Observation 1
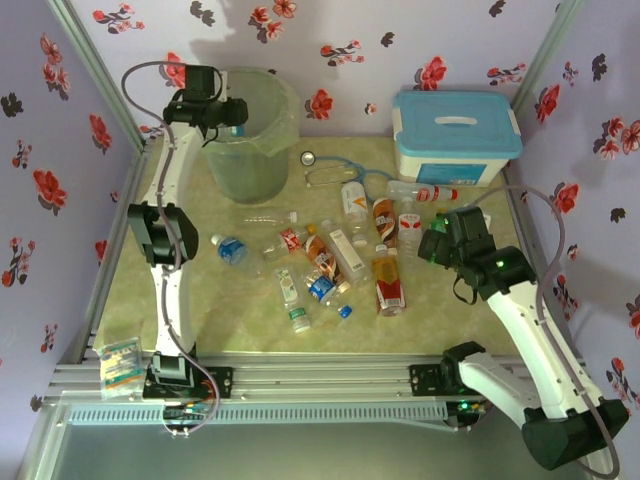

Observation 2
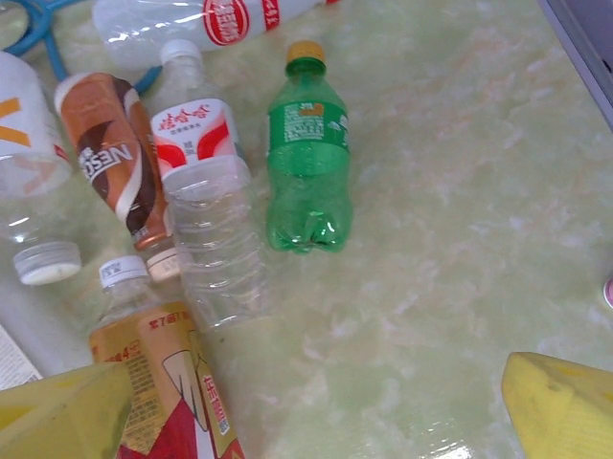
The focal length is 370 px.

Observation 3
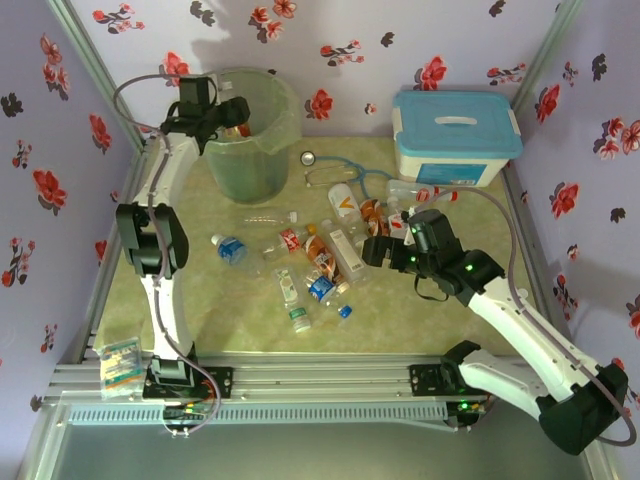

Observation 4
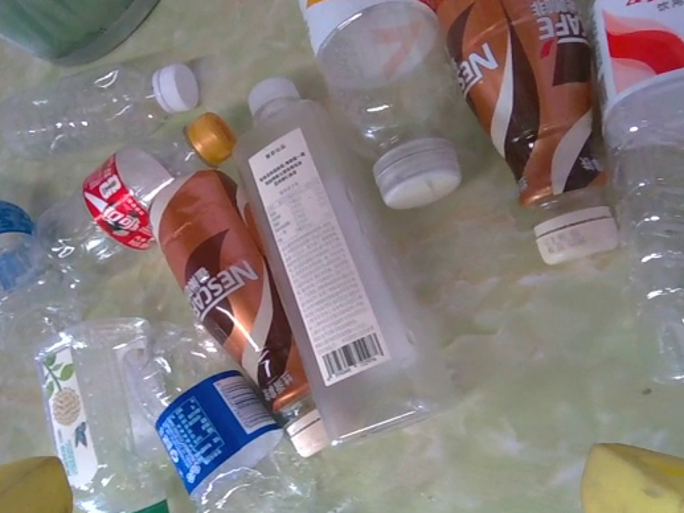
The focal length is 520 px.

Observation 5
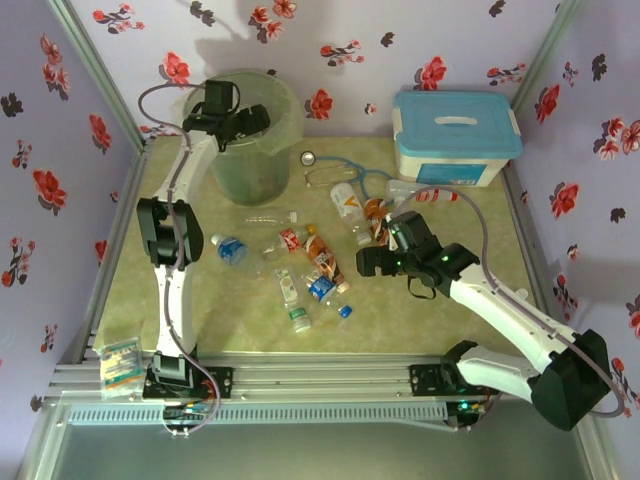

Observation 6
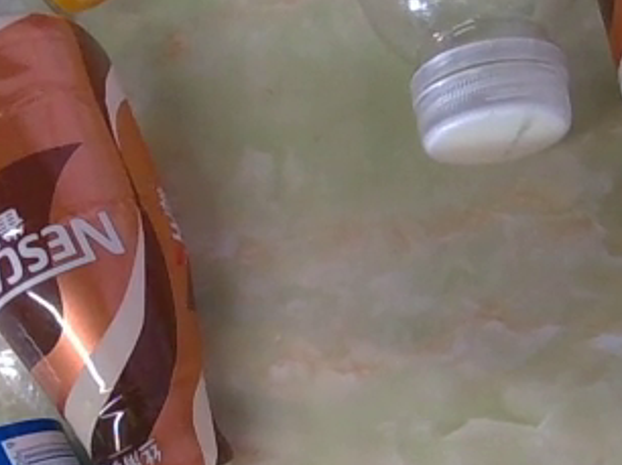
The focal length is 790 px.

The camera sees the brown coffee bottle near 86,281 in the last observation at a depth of 0.210 m.
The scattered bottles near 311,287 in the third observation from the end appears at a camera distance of 0.239 m.
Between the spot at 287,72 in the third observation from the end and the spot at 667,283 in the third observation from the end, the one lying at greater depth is the spot at 287,72 in the third observation from the end.
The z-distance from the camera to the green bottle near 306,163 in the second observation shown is 0.249 m.
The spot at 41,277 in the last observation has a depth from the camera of 0.210 m.
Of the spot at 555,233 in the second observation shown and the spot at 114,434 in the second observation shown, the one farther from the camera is the spot at 555,233 in the second observation shown.
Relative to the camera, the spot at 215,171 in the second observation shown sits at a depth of 0.254 m.
